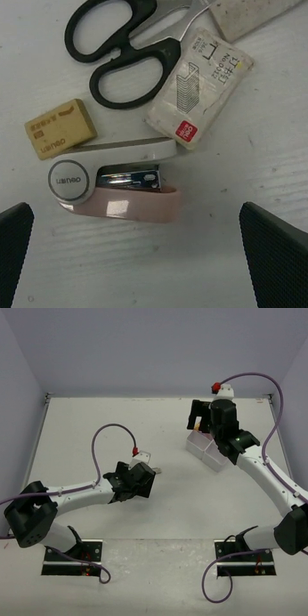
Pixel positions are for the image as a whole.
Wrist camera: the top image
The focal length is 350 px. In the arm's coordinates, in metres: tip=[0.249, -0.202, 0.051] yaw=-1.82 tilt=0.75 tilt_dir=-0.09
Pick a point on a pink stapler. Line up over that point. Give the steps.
Pink stapler: pixel (114, 190)
Where the gripper would land: (140, 214)
Offset right in the image ≈ -0.012 m
Offset up in the image ≈ 0.012 m
Image right, in the arm's axes = (cos(yaw), sin(yaw)) = (cos(-1.82), sin(-1.82)) = (-0.247, -0.969)
Image up, in the arm's axes = (-sin(yaw), cos(yaw)) = (0.969, -0.247)
Move = offset right · image right + offset up · image up = -0.012 · (-0.247, -0.969) + 0.012 · (0.969, -0.247) = (0.015, 0.009) m
Target = tip + move = (0.249, -0.202) + (0.015, 0.009) = (0.264, -0.193) m
Distance to move = √(0.015² + 0.009²) = 0.017 m
Lined up before the move (within 0.02 m)? 0.017 < 0.02, so yes
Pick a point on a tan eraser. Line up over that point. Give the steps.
Tan eraser: pixel (60, 129)
Where the gripper would land: (140, 214)
Offset right in the image ≈ -0.043 m
Offset up in the image ≈ 0.042 m
Image right, in the arm's axes = (cos(yaw), sin(yaw)) = (cos(-1.82), sin(-1.82)) = (-0.247, -0.969)
Image up, in the arm's axes = (-sin(yaw), cos(yaw)) = (0.969, -0.247)
Move = offset right · image right + offset up · image up = -0.043 · (-0.247, -0.969) + 0.042 · (0.969, -0.247) = (0.051, 0.031) m
Target = tip + move = (0.249, -0.202) + (0.051, 0.031) = (0.300, -0.171) m
Distance to move = √(0.051² + 0.031²) = 0.060 m
Lined up before the move (within 0.02 m)? 0.060 ≥ 0.02, so no
